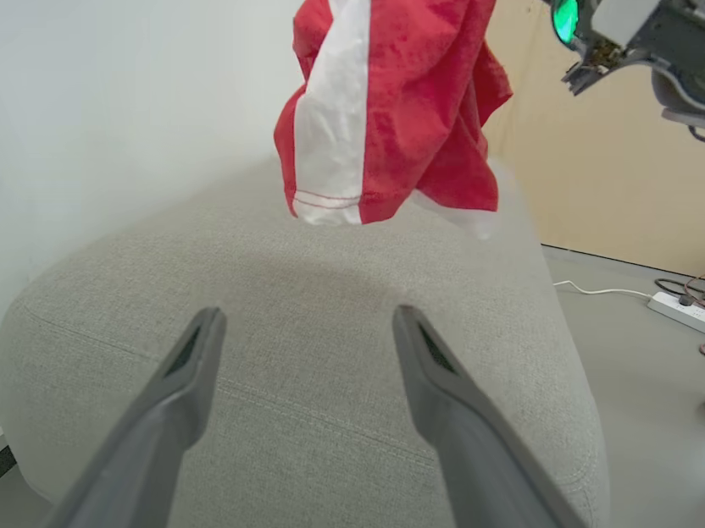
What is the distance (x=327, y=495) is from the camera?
0.281m

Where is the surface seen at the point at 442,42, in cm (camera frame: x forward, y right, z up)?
(21.4, 4.4, 10.9)

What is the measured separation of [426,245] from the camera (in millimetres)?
477

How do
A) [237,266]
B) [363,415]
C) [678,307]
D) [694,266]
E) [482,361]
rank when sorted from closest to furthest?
1. [363,415]
2. [482,361]
3. [237,266]
4. [678,307]
5. [694,266]

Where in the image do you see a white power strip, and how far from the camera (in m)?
(687, 315), 1.163 m

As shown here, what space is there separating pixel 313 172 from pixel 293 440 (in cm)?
19.0

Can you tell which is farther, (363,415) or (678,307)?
(678,307)

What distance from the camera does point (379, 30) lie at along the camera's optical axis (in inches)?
8.19

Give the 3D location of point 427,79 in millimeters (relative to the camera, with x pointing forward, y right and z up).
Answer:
(226, 39, 96)

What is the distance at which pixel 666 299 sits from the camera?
3.991 feet

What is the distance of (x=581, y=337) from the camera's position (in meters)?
1.052

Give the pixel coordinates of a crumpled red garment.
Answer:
(391, 115)

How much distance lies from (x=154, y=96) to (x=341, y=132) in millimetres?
571

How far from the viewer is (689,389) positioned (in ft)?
3.027

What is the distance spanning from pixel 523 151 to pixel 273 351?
1285 millimetres

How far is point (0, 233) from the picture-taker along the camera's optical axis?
439 mm

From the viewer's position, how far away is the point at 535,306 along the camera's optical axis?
0.435 m

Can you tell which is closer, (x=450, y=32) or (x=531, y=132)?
(x=450, y=32)

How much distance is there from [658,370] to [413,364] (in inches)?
44.26
